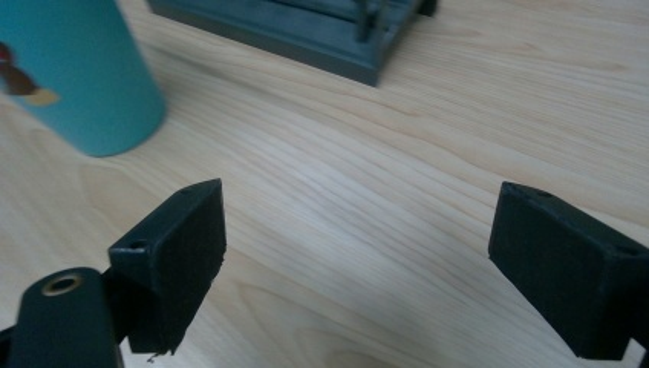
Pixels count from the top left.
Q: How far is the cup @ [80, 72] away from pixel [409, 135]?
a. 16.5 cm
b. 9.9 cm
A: a
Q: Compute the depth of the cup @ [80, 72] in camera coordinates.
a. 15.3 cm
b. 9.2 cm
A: a
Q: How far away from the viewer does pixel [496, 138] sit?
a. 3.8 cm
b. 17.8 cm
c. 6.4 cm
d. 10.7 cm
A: b
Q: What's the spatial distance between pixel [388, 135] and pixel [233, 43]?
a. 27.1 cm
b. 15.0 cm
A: b
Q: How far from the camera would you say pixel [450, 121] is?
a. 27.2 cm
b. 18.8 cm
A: b
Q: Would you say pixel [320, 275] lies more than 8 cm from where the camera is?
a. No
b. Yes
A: b
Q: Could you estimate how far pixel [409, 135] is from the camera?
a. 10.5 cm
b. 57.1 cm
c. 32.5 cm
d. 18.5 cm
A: d
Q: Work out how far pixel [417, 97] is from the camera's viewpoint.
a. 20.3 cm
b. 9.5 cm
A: a
